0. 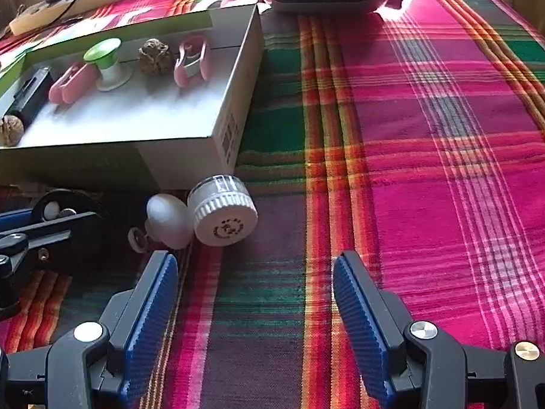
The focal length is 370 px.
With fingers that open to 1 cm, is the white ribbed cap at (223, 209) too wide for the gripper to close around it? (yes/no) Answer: Yes.
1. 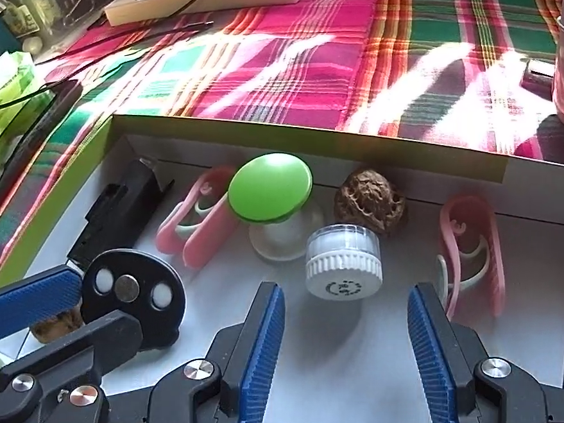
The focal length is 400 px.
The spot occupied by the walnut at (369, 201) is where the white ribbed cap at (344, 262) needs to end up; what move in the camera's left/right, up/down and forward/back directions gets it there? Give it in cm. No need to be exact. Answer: right by 1, up by 2, forward by 1
